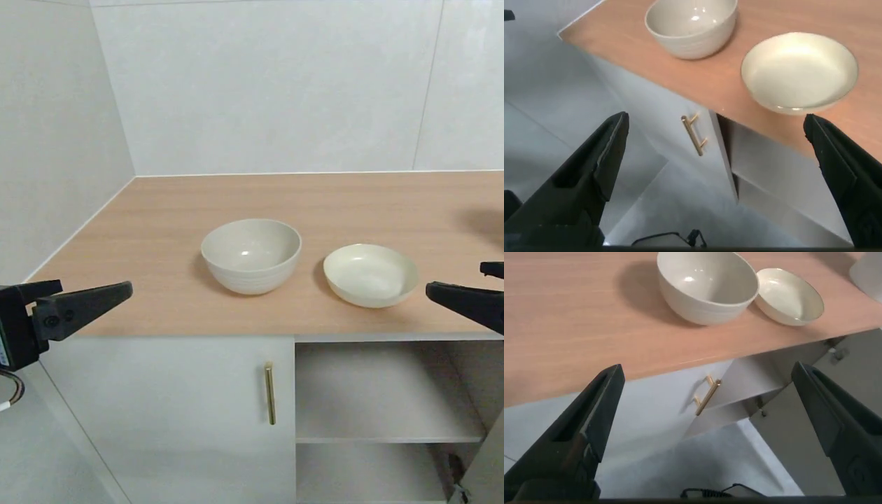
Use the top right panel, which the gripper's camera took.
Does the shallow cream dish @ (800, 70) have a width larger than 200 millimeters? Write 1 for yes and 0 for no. 0
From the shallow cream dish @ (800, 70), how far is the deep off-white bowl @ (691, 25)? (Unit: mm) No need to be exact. approximately 203 millimeters
